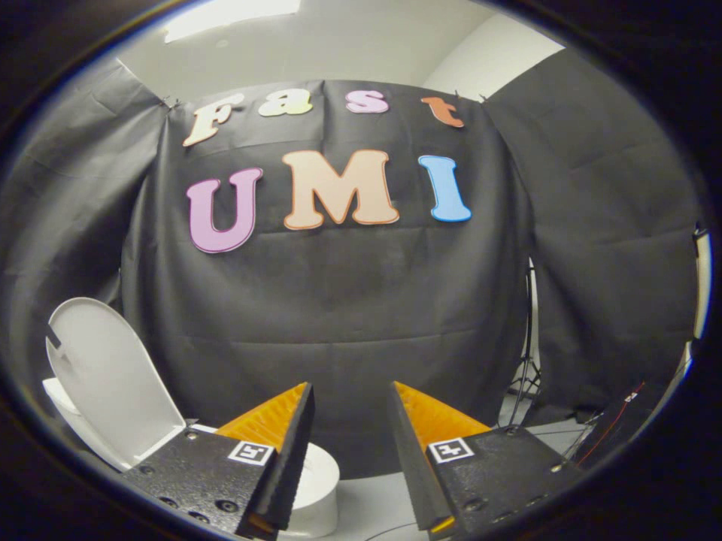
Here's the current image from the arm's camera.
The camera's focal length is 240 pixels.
3D dist the spot at <529, 190> to the spot at <240, 138>: 131 centimeters
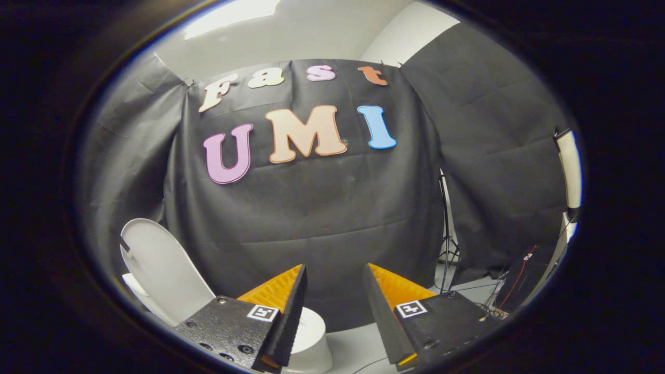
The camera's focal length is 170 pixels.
3D dist the spot at <323, 309> to the spot at <309, 166>: 86 centimeters
